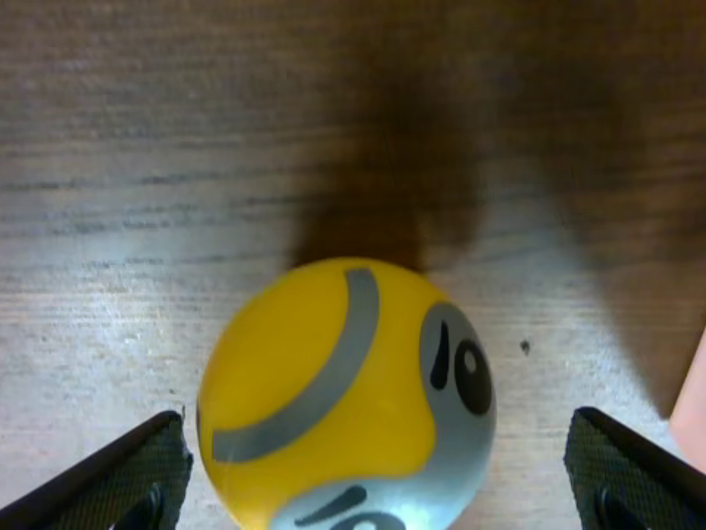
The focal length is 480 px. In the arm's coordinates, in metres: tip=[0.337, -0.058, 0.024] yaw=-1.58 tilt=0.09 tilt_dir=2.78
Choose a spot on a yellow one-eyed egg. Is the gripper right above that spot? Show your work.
Yellow one-eyed egg: pixel (346, 395)
Spot straight below the gripper: (384, 325)
Error right in the picture ≈ -0.004 m
Error up in the picture ≈ 0.024 m (measured parallel to the ground, though from here the point appears below the landing spot)
Picture right, in the arm's axes = (cos(yaw), sin(yaw)) = (cos(-1.58), sin(-1.58)) = (-0.009, -1.000)
Picture up, in the arm's axes = (-sin(yaw), cos(yaw)) = (1.000, -0.009)
Move = error right * picture right + error up * picture up = -0.004 * (-0.009, -1.000) + 0.024 * (1.000, -0.009) = (0.024, 0.004) m
New position = tip + move = (0.337, -0.058) + (0.024, 0.004) = (0.361, -0.054) m
Length of the move = sqrt(0.024^2 + 0.004^2) = 0.024 m
Lined up (within 0.02 m)? 0.024 >= 0.02, so no
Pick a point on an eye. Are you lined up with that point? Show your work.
Eye: pixel (471, 368)
Spot straight below the gripper: (384, 325)
Error right in the picture ≈ 0.016 m
Error up in the picture ≈ 0.020 m (measured parallel to the ground, though from here the point appears below the landing spot)
Picture right, in the arm's axes = (cos(yaw), sin(yaw)) = (cos(-1.58), sin(-1.58)) = (-0.009, -1.000)
Picture up, in the arm's axes = (-sin(yaw), cos(yaw)) = (1.000, -0.009)
Move = error right * picture right + error up * picture up = 0.016 * (-0.009, -1.000) + 0.020 * (1.000, -0.009) = (0.020, -0.016) m
New position = tip + move = (0.337, -0.058) + (0.020, -0.016) = (0.357, -0.074) m
Length of the move = sqrt(0.020^2 + (-0.016)^2) = 0.026 m
Lined up (within 0.02 m)? 0.026 >= 0.02, so no
